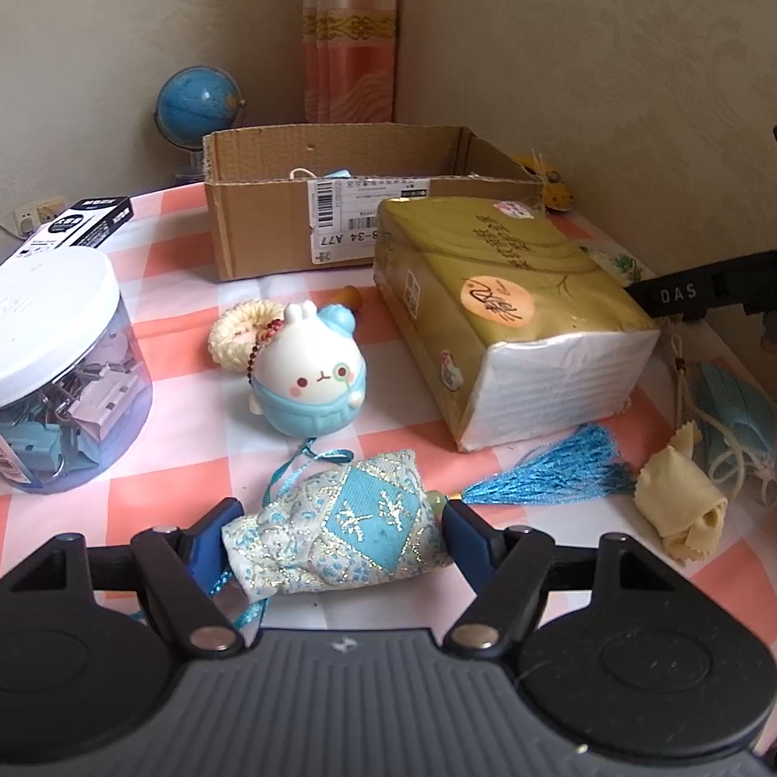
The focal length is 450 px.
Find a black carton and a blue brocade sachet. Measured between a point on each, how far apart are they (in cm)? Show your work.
Black carton: at (80, 225), depth: about 31.5 cm
Blue brocade sachet: at (343, 526), depth: about 12.9 cm
Offset in the image plane: about 29.7 cm
Depth offset = 31.5 - 12.9 = 18.6 cm
Total distance = sqrt(offset in the image plane^2 + depth offset^2) = sqrt(29.7^2 + 18.6^2) = 35.0 cm
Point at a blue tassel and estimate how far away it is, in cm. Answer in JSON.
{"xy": [547, 470], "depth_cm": 17.8}
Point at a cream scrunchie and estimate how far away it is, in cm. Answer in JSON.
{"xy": [242, 332], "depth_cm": 21.7}
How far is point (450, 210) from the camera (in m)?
0.215
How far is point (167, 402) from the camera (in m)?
0.204
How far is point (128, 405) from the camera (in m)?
0.180
